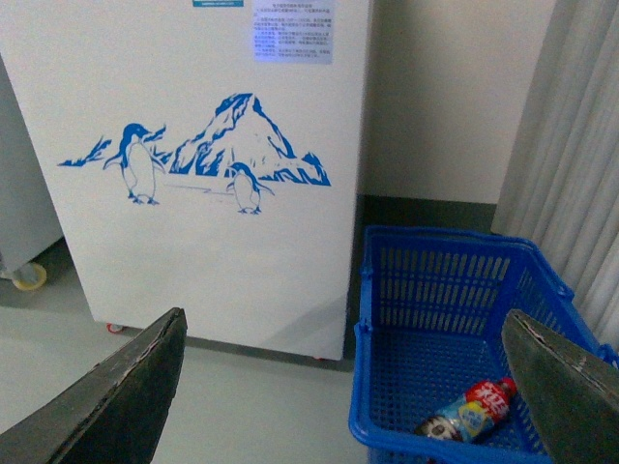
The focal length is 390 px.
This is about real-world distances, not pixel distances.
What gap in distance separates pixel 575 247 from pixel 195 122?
673mm

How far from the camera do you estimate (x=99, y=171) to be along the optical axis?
610 millimetres

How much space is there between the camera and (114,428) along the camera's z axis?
2.77 inches

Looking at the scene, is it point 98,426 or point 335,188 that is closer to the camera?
point 98,426

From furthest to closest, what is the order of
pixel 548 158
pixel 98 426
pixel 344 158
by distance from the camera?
pixel 548 158 > pixel 344 158 > pixel 98 426

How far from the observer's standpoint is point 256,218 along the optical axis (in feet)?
1.989

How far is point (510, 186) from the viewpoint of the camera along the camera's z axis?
3.026ft

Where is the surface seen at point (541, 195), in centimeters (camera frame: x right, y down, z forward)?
(49.2, -8.7, 81.2)

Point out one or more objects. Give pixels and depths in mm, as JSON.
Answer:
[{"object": "drink", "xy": [466, 411], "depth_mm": 625}, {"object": "blue basket", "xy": [426, 291], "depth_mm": 809}]

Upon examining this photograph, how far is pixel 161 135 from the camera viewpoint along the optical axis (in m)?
0.563

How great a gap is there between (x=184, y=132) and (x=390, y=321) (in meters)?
0.578

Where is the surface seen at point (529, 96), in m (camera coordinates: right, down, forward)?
(0.472, -0.302, 0.819)

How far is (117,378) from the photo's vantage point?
0.072m

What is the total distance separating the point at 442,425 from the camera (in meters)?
0.601

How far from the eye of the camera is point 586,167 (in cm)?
64.7

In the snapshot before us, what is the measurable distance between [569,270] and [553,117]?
308 mm

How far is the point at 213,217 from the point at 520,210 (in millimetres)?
709

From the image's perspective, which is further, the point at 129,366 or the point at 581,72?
the point at 581,72
